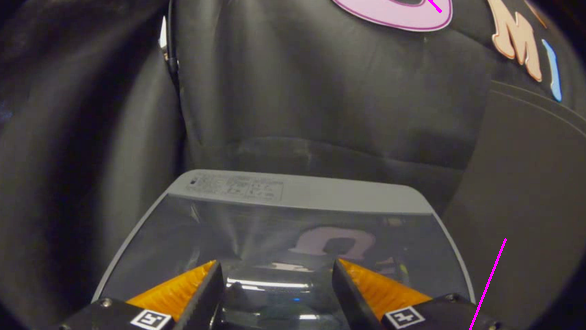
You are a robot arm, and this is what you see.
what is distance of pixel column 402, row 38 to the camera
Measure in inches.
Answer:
11 inches
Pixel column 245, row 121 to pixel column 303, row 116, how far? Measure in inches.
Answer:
4 inches
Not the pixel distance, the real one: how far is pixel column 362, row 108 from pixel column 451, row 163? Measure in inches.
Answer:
10 inches
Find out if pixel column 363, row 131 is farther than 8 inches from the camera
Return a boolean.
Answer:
true
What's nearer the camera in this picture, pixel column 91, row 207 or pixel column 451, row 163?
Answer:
pixel column 91, row 207
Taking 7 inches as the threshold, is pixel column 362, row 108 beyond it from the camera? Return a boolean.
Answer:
true
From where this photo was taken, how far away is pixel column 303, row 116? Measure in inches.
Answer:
15 inches
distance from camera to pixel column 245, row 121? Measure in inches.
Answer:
15 inches
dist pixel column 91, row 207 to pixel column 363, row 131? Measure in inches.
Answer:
18 inches
